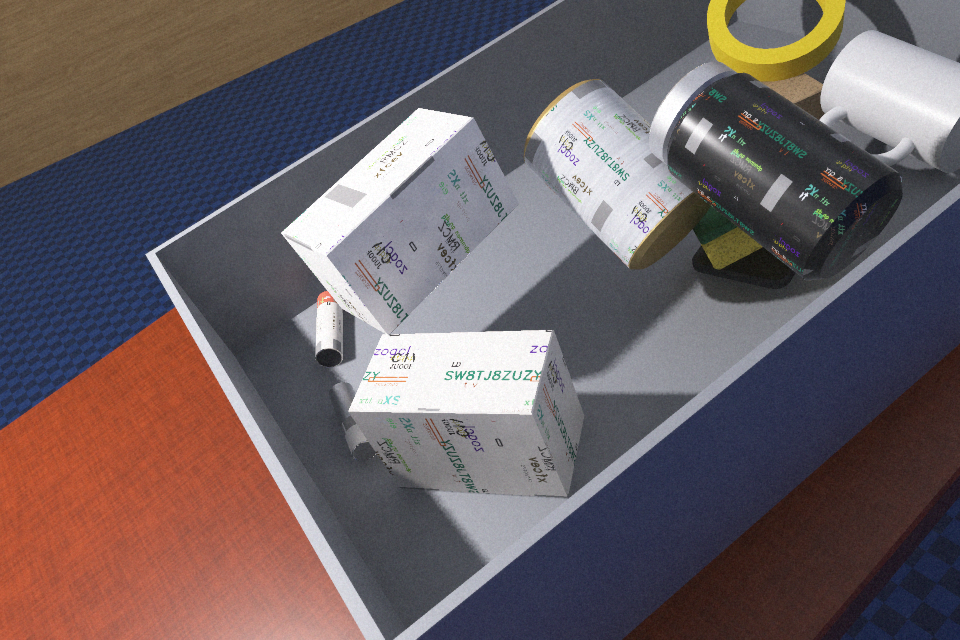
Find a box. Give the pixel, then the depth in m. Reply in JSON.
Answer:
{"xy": [472, 412], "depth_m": 0.425}

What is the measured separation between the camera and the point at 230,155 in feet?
8.377

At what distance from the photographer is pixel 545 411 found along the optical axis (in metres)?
0.432

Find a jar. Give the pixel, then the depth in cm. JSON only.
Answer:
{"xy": [774, 170], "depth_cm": 39.7}

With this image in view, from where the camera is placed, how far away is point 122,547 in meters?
0.553

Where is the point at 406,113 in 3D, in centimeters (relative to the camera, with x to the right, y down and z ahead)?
(-6.0, -16.8, 64.3)

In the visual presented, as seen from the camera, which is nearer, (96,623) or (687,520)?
(687,520)

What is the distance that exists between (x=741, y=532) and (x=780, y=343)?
0.406ft

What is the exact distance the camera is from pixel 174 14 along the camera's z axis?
2823 millimetres

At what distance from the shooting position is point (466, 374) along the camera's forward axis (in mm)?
446

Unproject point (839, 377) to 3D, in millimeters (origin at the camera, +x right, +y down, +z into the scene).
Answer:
(181, 29, 397)

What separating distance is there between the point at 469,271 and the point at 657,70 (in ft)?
0.981

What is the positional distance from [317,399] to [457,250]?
0.175 m

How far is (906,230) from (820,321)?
65mm

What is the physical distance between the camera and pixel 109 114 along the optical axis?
2.950 meters

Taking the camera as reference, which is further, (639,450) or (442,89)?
(442,89)

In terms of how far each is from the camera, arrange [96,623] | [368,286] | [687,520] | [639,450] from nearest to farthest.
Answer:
[639,450]
[687,520]
[368,286]
[96,623]

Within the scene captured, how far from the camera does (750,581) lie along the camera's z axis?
0.402m

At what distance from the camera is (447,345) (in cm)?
46.8
